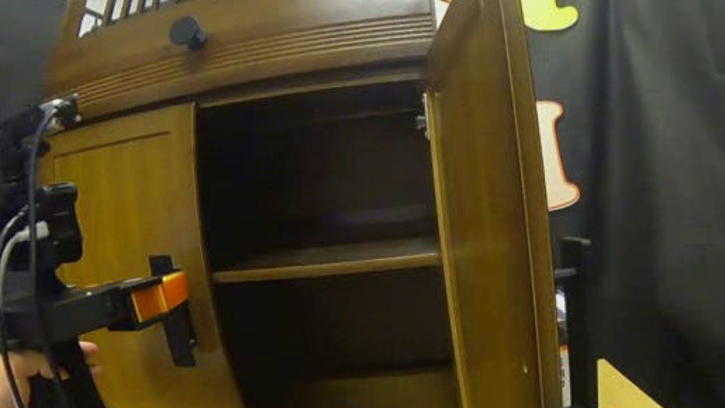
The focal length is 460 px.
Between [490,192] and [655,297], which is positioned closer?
[490,192]

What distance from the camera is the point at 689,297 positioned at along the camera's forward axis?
0.708 metres

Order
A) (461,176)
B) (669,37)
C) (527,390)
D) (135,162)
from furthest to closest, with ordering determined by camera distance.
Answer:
(669,37), (135,162), (461,176), (527,390)

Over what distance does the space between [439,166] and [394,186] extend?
348 mm

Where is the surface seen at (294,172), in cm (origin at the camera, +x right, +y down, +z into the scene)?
(-12.7, -6.6, 83.0)

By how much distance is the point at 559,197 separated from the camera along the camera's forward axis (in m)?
1.086

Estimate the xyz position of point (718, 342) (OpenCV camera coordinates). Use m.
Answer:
(0.646, 0.301, 0.610)

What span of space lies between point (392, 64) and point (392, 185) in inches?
14.08

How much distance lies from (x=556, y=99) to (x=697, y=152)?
0.455 m

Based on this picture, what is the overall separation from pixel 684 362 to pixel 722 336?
13.8 centimetres

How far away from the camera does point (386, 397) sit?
2.310 ft

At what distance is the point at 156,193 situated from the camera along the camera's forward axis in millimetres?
499

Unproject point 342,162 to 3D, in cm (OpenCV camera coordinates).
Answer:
(-3.7, -8.4, 81.3)

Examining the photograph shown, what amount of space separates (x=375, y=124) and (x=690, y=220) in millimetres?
655

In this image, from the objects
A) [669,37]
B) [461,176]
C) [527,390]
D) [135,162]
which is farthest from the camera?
[669,37]

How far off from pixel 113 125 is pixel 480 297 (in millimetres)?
492

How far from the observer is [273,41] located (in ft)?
1.585

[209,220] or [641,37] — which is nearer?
[209,220]

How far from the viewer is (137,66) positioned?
0.505m

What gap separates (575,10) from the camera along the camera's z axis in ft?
3.497

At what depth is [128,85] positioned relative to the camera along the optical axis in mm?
505

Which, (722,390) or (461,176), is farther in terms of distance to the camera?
(722,390)

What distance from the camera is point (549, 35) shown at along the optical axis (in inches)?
42.71
